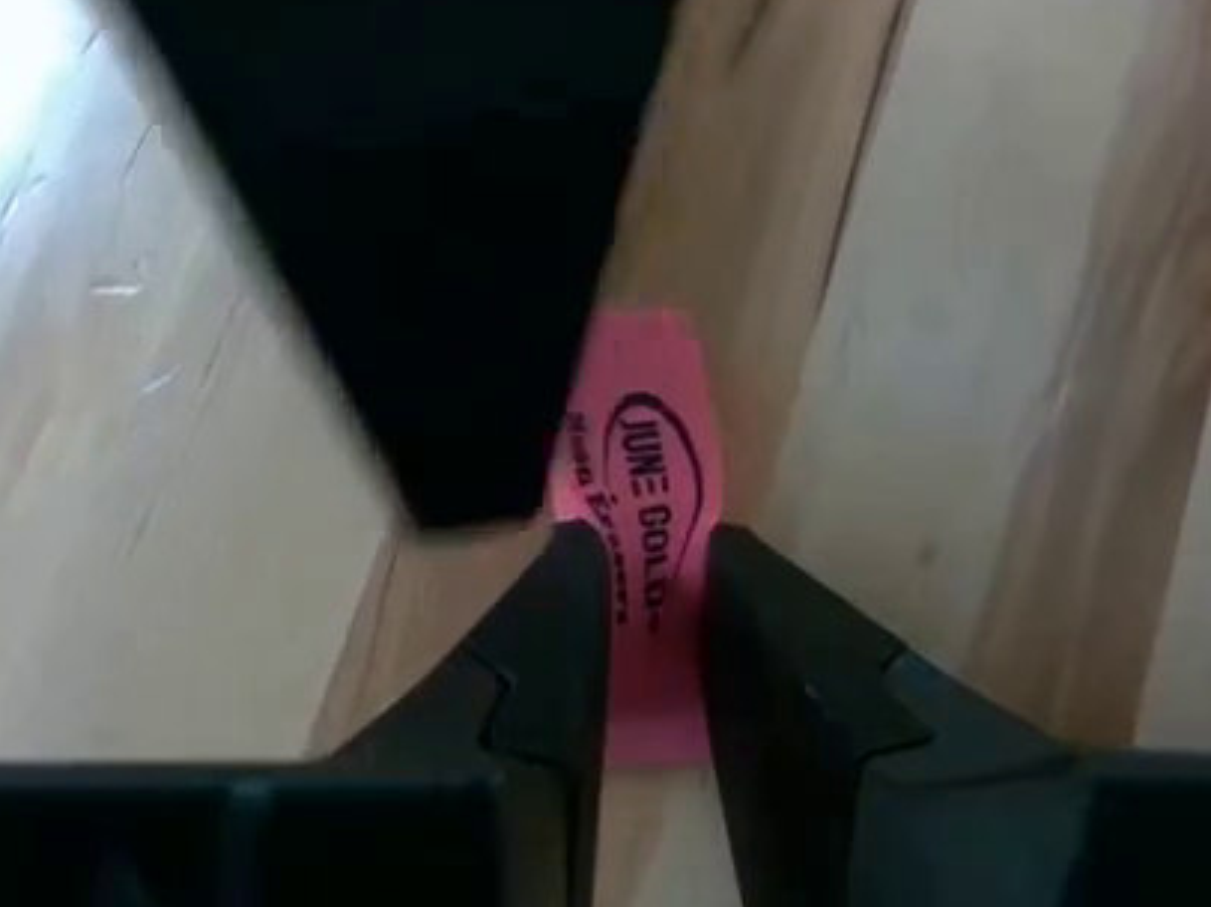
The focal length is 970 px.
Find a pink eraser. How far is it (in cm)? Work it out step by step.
Location: (642, 475)
Edge pixels: (636, 308), (636, 768)
Apparent size = 768 - 308 = 460 px
Physical size: about 5.4 cm
Depth = focal length * physical size / apparent size = 970 * 5.4 / 460 = 11.4 cm
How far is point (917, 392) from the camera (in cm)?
11.3
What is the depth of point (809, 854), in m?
0.07
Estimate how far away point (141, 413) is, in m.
0.13
